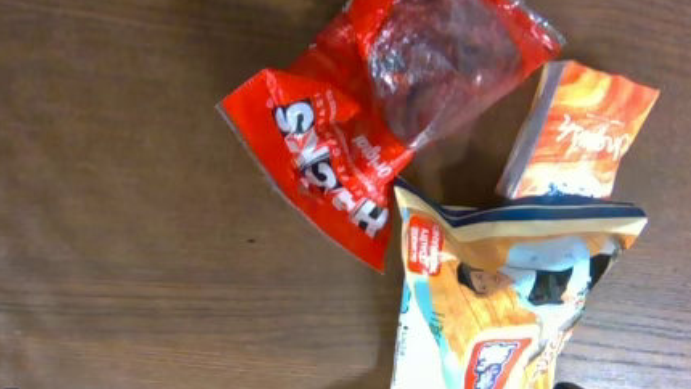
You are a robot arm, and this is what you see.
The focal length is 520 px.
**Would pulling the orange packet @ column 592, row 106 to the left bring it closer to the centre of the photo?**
Yes

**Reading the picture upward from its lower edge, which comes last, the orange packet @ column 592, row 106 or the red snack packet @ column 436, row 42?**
The red snack packet

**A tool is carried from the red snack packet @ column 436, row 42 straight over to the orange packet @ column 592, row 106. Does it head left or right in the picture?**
Right

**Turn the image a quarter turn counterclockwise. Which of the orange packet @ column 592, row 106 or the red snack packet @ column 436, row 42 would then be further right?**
The orange packet

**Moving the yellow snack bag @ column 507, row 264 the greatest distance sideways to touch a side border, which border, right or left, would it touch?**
Left

